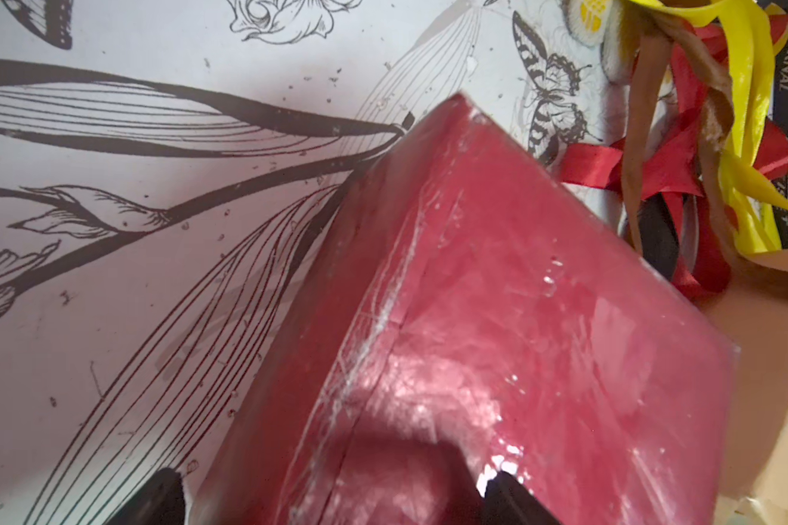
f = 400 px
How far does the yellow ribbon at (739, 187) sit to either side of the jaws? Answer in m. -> Something like 0.272 m to the right.
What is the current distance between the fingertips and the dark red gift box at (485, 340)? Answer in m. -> I'd put it at 0.049 m.
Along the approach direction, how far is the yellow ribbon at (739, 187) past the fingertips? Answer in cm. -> It's 20.1 cm.
